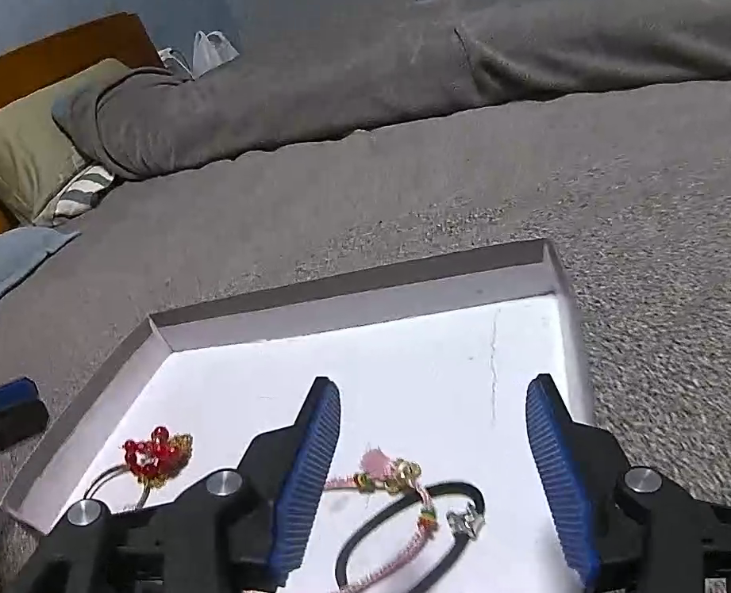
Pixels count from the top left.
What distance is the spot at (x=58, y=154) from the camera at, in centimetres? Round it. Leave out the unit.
109
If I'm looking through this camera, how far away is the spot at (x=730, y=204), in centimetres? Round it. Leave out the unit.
25
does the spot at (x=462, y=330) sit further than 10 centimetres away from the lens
Yes.
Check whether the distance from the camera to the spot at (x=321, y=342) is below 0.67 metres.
Yes.
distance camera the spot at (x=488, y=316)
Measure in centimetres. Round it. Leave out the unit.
26
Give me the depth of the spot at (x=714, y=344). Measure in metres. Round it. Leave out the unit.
0.18
